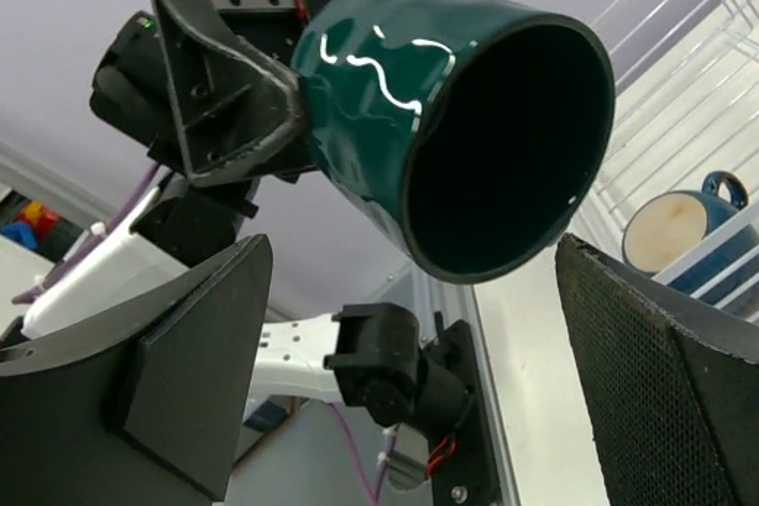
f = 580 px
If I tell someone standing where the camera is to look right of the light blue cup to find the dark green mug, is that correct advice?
no
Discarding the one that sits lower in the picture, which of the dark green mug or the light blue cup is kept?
the dark green mug
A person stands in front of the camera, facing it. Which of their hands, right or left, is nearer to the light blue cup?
left
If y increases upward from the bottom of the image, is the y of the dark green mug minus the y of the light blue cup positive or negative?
positive
